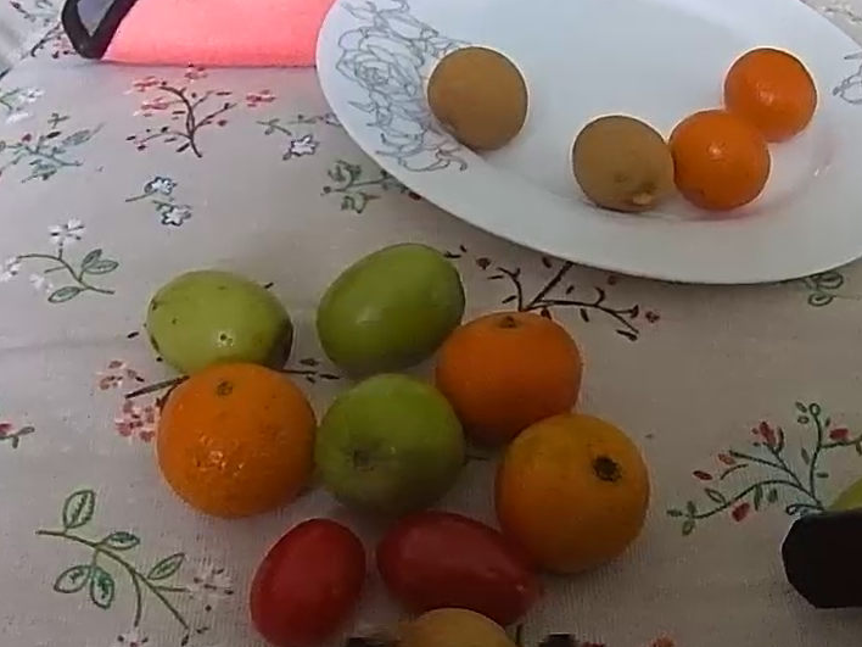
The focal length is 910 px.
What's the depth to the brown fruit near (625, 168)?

9 inches

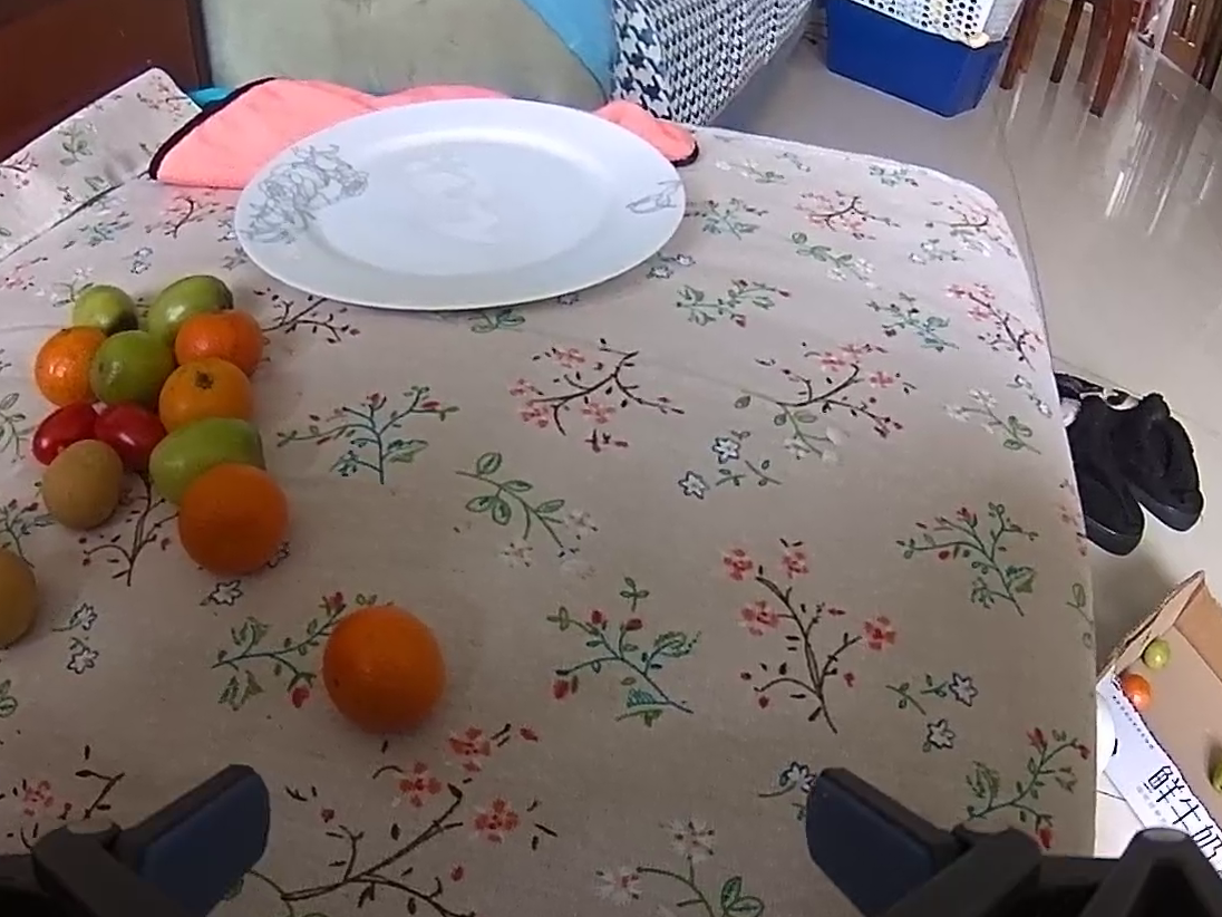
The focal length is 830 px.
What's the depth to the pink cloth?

15 inches

